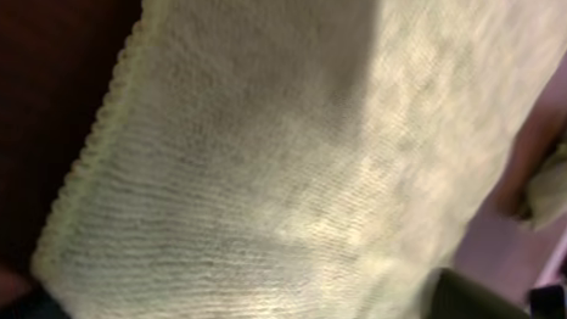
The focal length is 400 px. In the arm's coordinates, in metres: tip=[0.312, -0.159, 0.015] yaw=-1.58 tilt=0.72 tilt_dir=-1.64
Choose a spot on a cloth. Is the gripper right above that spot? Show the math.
Cloth: pixel (335, 68)
Where the gripper would land: (200, 249)
Gap right in the picture ≈ 0.058 m
Gap up in the picture ≈ 0.039 m
Picture right, in the arm's axes = (cos(yaw), sin(yaw)) = (cos(-1.58), sin(-1.58)) = (-0.009, -1.000)
Picture up, in the arm's axes = (-sin(yaw), cos(yaw)) = (1.000, -0.009)
Move = gap right × picture right + gap up × picture up = 0.058 × (-0.009, -1.000) + 0.039 × (1.000, -0.009) = (0.038, -0.058) m
Goal = tip + move = (0.312, -0.159) + (0.038, -0.058) = (0.350, -0.217) m
Length of the move = √(0.038² + (-0.058)²) = 0.069 m
Lined up (within 0.02 m)? 0.069 ≥ 0.02, so no
